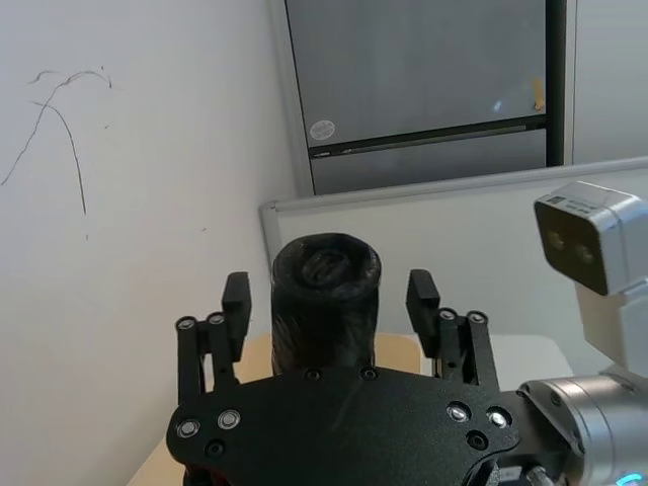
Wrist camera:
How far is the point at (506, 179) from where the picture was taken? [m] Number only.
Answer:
0.672
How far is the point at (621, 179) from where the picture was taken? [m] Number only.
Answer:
0.666
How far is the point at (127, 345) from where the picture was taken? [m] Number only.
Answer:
0.423
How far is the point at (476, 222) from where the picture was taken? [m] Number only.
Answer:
0.701
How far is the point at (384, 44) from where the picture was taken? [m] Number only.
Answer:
1.058
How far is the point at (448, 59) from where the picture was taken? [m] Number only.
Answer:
1.047
